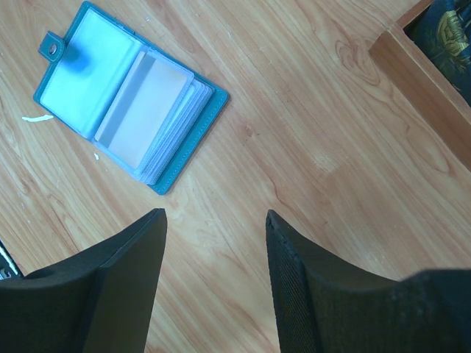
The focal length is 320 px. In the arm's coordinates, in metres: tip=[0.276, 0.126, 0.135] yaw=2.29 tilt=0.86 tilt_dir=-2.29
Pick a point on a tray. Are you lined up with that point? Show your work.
Tray: at (461, 122)
Where the gripper would land if it went straight down: (240, 195)
Offset right in the picture ~ 0.145 m
Offset up in the picture ~ 0.051 m
Picture right, in the arm's axes = (cos(yaw), sin(yaw)) = (cos(2.29), sin(2.29)) = (-0.659, 0.752)
Picture up, in the arm's axes = (-sin(yaw), cos(yaw)) = (-0.752, -0.659)
Move = offset right * picture right + offset up * picture up = 0.145 * (-0.659, 0.752) + 0.051 * (-0.752, -0.659) = (-0.134, 0.075) m
Target = tip + move = (0.276, 0.126) + (-0.134, 0.075) = (0.142, 0.201) m
Length of the move = sqrt((-0.134)**2 + 0.075**2) = 0.154 m
Lined up (within 0.02 m)? 0.154 >= 0.02, so no
